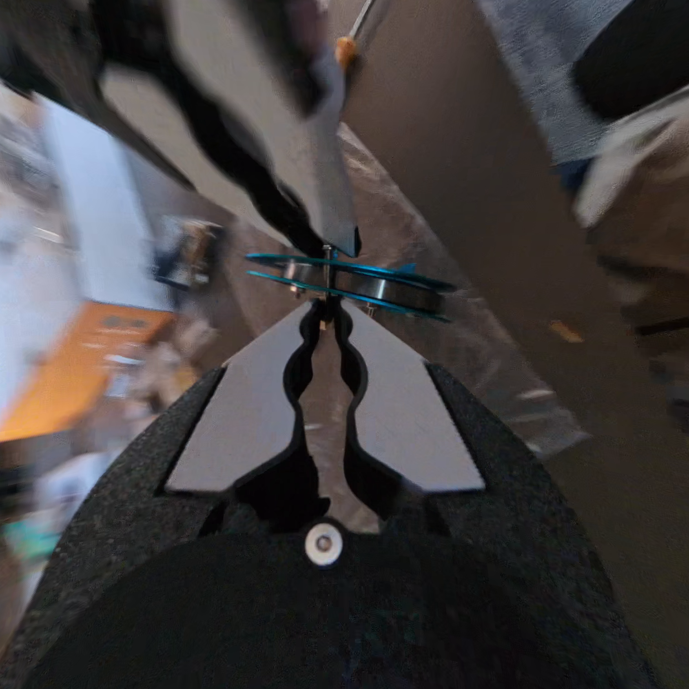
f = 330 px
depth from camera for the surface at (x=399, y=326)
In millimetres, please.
240 mm

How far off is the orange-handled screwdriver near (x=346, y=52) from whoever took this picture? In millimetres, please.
256 mm

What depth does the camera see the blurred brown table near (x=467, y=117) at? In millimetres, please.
223 mm

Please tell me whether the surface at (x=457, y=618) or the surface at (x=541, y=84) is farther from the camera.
the surface at (x=541, y=84)

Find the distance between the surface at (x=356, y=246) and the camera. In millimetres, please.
146 mm

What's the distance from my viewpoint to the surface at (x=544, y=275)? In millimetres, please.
201 mm

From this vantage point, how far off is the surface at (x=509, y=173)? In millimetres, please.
211 mm

